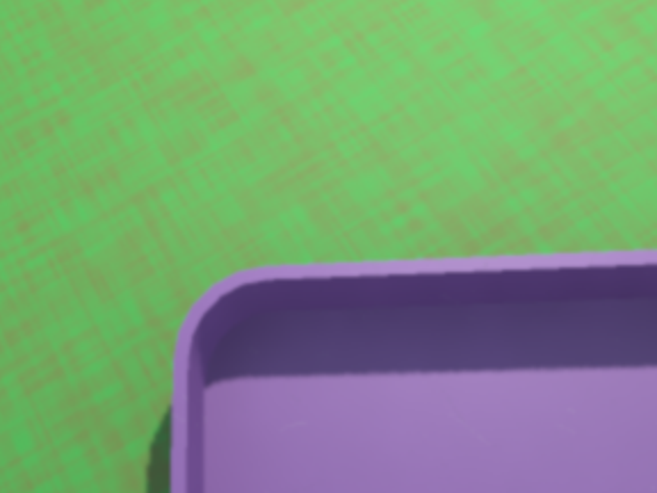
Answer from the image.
<question>In three-dimensional space, how far apart are point (206,10) and point (557,227), in cm?</question>
<answer>12.5</answer>
<question>In three-dimensional space, how far apart are point (242,402) and point (541,39), in cm?</question>
<answer>13.9</answer>
<question>Work out how far point (206,10) is from the camera's viewpoint. (Unit: cm)</question>
<answer>26.8</answer>
<question>What depth does the camera see point (557,227) at, in cm?</question>
<answer>24.2</answer>
<question>I need to know which is nearer the camera, point (242,402) or point (541,39).</question>
<answer>point (242,402)</answer>
